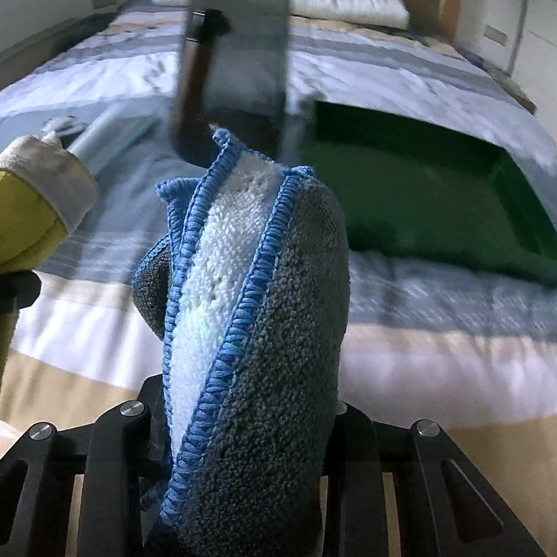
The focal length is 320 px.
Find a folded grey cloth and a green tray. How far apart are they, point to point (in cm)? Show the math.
Folded grey cloth: at (268, 328), depth ≈ 6.8 cm
Green tray: at (430, 196), depth ≈ 30.0 cm
Gap in the image plane ≈ 23.2 cm
Depth gap = 30.0 - 6.8 = 23.2 cm
Total distance = √(gap in the image plane² + depth gap²) = √(23.2² + 23.2²) = 32.8 cm
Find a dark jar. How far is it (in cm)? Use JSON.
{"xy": [238, 40], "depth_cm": 21.7}
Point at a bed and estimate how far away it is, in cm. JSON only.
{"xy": [454, 307], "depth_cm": 22.2}
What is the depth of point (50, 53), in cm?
127.0
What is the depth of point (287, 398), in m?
0.063
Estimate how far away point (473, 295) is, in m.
0.228
